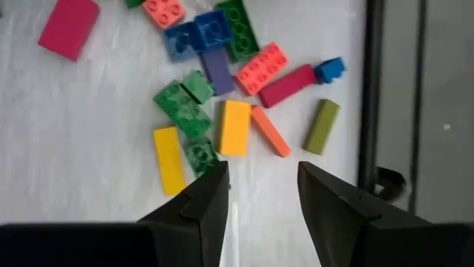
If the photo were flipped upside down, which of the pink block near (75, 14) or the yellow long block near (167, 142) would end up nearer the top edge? The yellow long block.
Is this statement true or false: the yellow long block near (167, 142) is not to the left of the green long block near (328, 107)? False.
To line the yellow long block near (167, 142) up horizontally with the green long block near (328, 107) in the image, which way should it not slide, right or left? Left.
